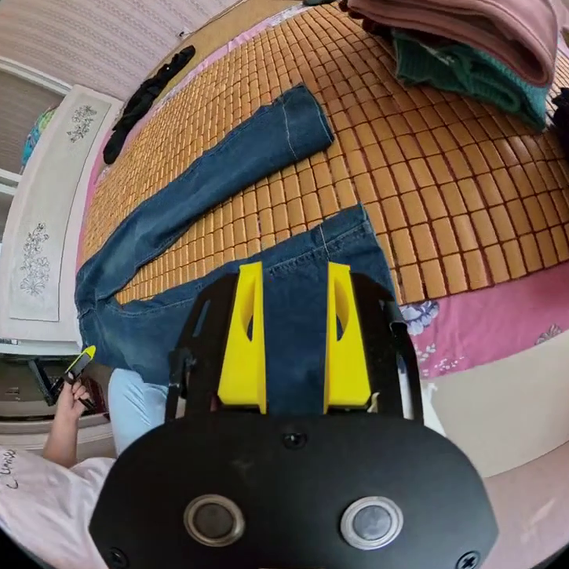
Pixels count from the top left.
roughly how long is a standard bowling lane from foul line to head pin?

It's 60 feet, or about 18.3 m.

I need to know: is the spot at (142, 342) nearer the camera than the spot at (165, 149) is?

yes

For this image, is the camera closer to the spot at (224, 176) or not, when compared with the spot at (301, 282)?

no

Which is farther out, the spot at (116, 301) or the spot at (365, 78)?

the spot at (116, 301)

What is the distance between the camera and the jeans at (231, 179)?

29.7 cm

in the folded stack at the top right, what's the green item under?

the pink folded clothing

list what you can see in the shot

Dark blue jeans, a tiled mat, a pink floral sheet, a pile of folded clothes, a black garment, a black and yellow gripper, and part of a person holding another yellow-tipped tool.

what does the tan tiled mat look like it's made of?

It looks like small bamboo or wood tiles joined together.

